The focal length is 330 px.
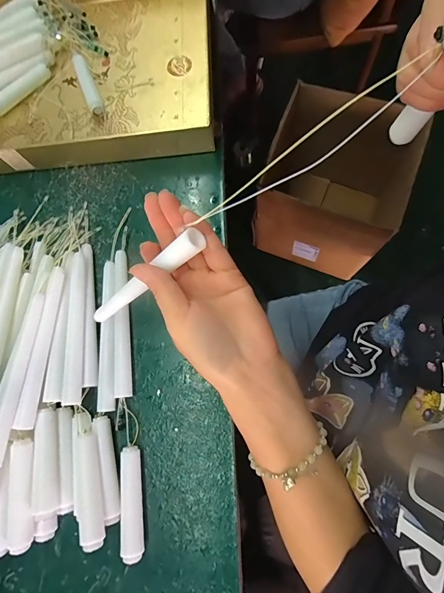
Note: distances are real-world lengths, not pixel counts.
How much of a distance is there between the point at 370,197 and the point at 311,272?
46.4cm

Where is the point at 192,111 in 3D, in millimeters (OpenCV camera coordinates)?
(-35, -218, 390)

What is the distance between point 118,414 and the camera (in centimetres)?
32.0

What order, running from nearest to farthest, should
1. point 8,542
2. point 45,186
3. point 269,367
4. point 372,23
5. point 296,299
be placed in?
point 269,367 → point 8,542 → point 45,186 → point 296,299 → point 372,23

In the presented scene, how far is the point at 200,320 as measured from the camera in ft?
0.739

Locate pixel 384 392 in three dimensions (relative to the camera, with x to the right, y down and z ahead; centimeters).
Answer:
(14.6, 8.6, 29.7)

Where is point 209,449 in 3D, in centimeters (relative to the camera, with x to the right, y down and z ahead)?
(-1.2, 14.5, 31.4)

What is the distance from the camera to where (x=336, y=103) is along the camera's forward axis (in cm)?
84.4

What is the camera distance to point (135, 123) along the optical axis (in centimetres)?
39.4

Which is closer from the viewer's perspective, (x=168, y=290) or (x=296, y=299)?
(x=168, y=290)

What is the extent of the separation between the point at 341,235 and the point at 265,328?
0.685m

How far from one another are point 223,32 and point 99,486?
1245mm

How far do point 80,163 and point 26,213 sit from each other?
0.086 m

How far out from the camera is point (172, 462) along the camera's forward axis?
31.4 centimetres

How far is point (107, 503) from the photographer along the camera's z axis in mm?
295

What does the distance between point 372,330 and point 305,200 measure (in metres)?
0.529

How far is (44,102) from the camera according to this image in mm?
413

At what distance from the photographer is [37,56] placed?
0.404 metres

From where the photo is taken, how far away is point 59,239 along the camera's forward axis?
0.368 m

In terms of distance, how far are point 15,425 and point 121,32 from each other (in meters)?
0.477

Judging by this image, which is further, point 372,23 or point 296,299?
point 372,23

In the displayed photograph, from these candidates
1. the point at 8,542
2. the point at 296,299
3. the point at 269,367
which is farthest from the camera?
the point at 296,299

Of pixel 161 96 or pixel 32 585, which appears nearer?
pixel 32 585
